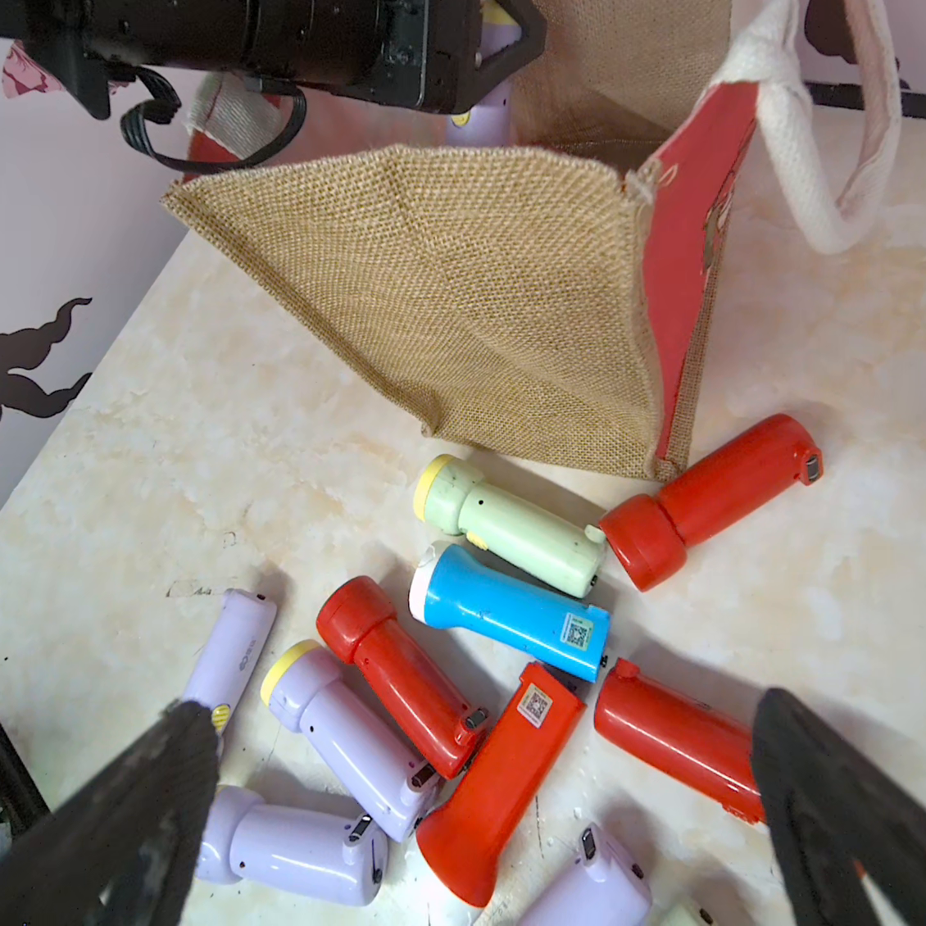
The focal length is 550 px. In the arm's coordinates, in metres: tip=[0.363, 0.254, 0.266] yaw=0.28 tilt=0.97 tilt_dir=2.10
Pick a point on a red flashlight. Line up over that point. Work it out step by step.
Red flashlight: pixel (678, 742)
Going straight down, the gripper lands at: (631, 718)
Gap right in the image ≈ 0.021 m
Gap up in the image ≈ -0.009 m
Image right, in the arm's axes = (cos(yaw), sin(yaw)) = (cos(0.28), sin(0.28)) = (0.961, 0.276)
Image up, in the arm's axes = (-sin(yaw), cos(yaw)) = (-0.276, 0.961)
Move = gap right · image right + gap up · image up = 0.021 · (0.961, 0.276) + (-0.009) · (-0.276, 0.961) = (0.023, -0.003) m
New position = tip + move = (0.363, 0.254) + (0.023, -0.003) = (0.386, 0.251) m
Length of the move = √(0.023² + (-0.003)²) = 0.023 m
Lined up before the move (within 0.02 m)? 0.023 ≥ 0.02, so no
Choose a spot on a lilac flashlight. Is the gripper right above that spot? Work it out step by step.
Lilac flashlight: pixel (235, 650)
Going straight down, the gripper lands at: (631, 718)
Gap right in the image ≈ -0.264 m
Gap up in the image ≈ 0.037 m
Image right, in the arm's axes = (cos(yaw), sin(yaw)) = (cos(0.28), sin(0.28)) = (0.961, 0.276)
Image up, in the arm's axes = (-sin(yaw), cos(yaw)) = (-0.276, 0.961)
Move = gap right · image right + gap up · image up = -0.264 · (0.961, 0.276) + 0.037 · (-0.276, 0.961) = (-0.264, -0.037) m
New position = tip + move = (0.363, 0.254) + (-0.264, -0.037) = (0.099, 0.217) m
Length of the move = √((-0.264)² + (-0.037)²) = 0.267 m
Lined up (within 0.02 m)? 0.267 ≥ 0.02, so no
